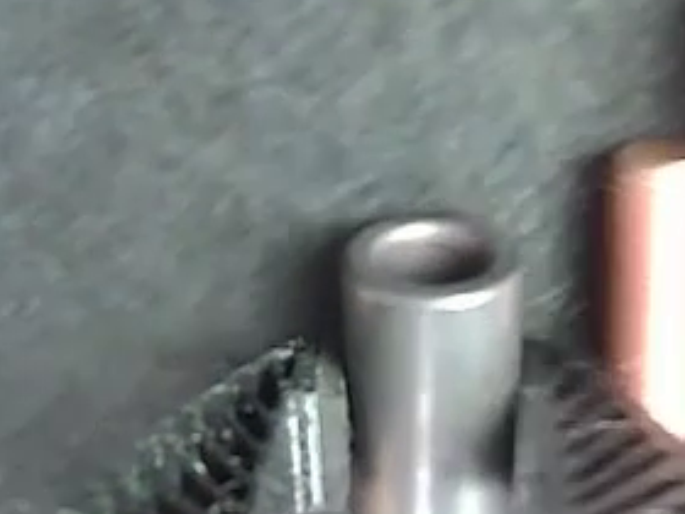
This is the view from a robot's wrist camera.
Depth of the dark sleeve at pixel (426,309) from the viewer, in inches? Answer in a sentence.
Measured from the camera, the dark sleeve at pixel (426,309) is 4.2 in away.
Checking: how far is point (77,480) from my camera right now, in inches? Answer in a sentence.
The distance between the lens and point (77,480) is 5.7 in.
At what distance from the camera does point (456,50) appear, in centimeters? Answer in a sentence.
Point (456,50) appears at a camera distance of 11.5 cm.
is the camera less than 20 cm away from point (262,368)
yes
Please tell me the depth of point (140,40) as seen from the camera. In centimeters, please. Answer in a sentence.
Relative to the camera, point (140,40) sits at a depth of 11.6 cm.
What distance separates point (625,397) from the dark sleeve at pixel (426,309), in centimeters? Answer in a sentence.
Taking depth into account, point (625,397) and the dark sleeve at pixel (426,309) are 2.3 cm apart.
